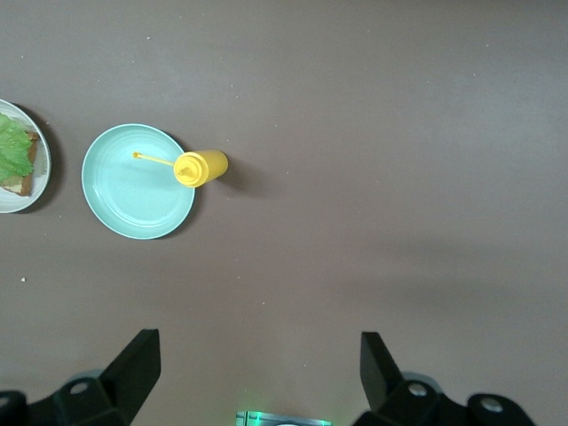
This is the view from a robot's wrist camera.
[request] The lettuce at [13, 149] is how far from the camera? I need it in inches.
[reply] 22.8 in
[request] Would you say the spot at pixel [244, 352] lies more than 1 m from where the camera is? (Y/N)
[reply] N
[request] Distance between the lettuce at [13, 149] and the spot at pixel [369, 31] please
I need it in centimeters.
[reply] 62.3 cm
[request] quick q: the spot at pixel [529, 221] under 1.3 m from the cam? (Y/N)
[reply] Y
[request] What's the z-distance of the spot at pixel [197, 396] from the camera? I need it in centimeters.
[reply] 68.7 cm
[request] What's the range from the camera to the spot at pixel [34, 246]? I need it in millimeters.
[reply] 642 mm
